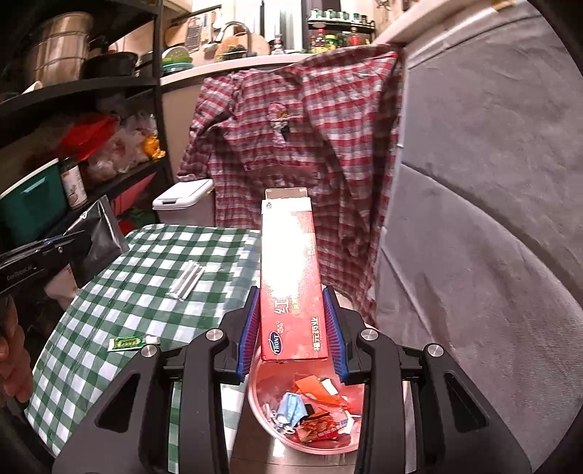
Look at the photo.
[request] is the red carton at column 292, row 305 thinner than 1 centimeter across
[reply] nope
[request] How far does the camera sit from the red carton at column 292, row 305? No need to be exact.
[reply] The camera is 0.11 meters from the red carton at column 292, row 305.
